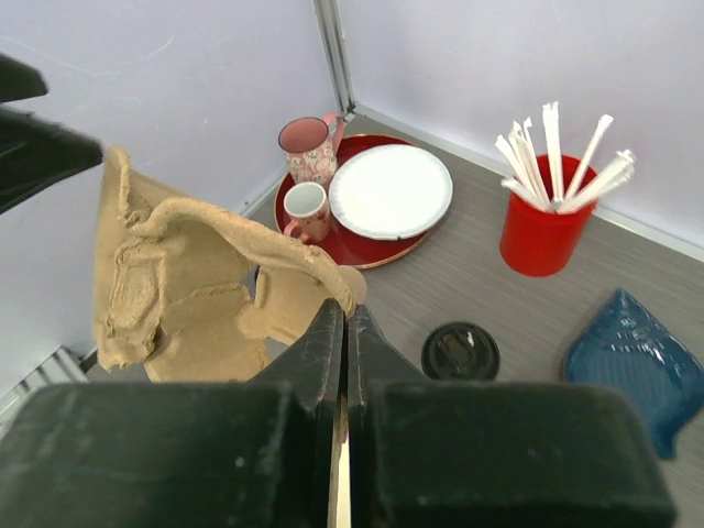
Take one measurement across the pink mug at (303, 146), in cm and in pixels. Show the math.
Physical size ≈ 9.8 cm
Edges: (279, 142), (336, 152)
Size in the image = √((336 - 279)² + (152 - 142)²) = 58 px
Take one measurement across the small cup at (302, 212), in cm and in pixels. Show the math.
Physical size ≈ 6.9 cm
Edges: (286, 212), (329, 212)
Size in the image = 329 - 286 = 43 px
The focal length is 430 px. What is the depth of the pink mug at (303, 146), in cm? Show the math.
Distance from the camera = focal length · physical size / size in the image = 430 · 9.8 / 58 = 72.7 cm
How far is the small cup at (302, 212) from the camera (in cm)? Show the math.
Distance from the camera = focal length · physical size / size in the image = 430 · 6.9 / 43 = 69.0 cm
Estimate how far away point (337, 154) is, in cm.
84.3
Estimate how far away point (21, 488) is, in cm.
3.0
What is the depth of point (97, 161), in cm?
23.2
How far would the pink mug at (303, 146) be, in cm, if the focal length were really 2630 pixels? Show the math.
Distance from the camera = focal length · physical size / size in the image = 2630 · 9.8 / 58 = 444.4 cm
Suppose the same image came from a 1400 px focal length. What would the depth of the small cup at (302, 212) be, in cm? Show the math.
Distance from the camera = focal length · physical size / size in the image = 1400 · 6.9 / 43 = 224.7 cm
